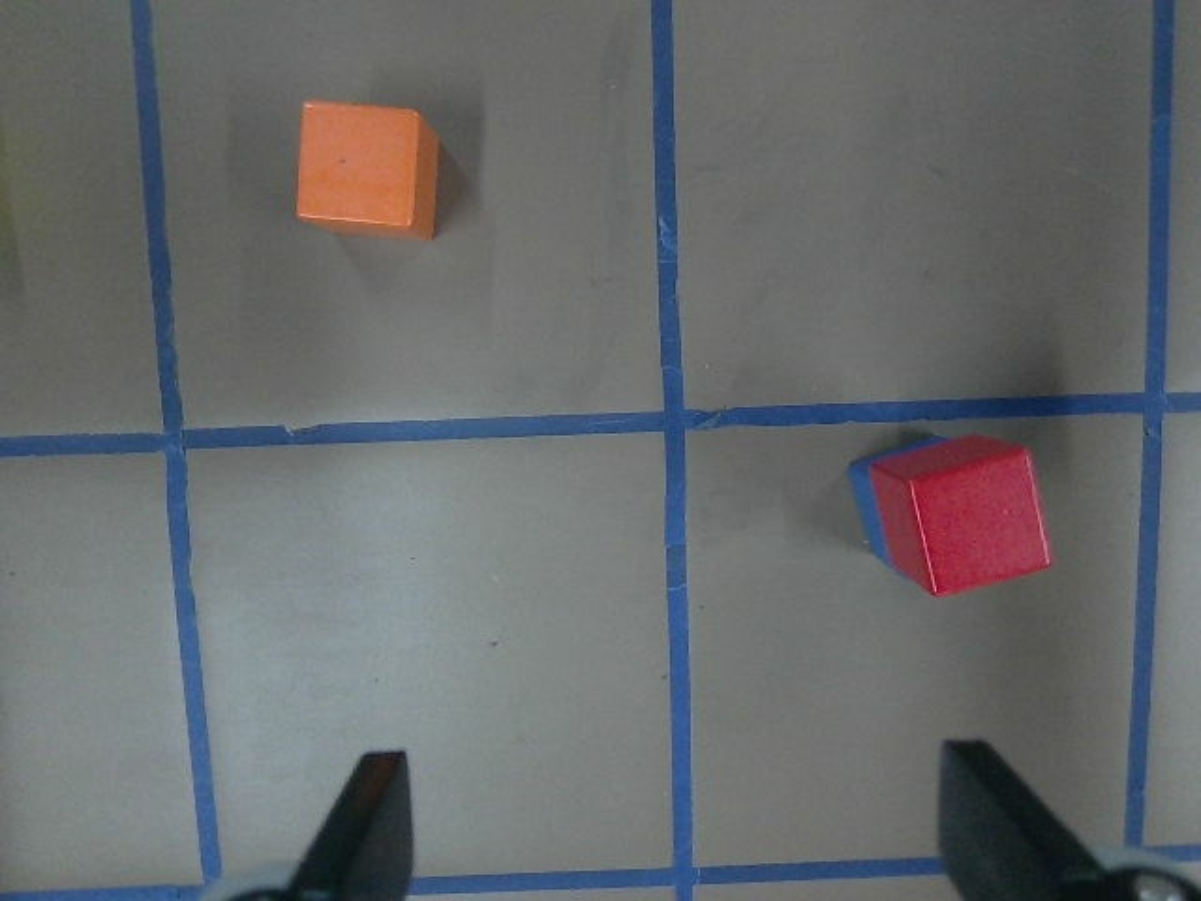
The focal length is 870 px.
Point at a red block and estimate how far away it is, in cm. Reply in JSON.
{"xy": [961, 507], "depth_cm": 33.9}
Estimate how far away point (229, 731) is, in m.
0.44
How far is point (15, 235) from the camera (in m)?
0.41
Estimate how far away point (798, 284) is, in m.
0.42
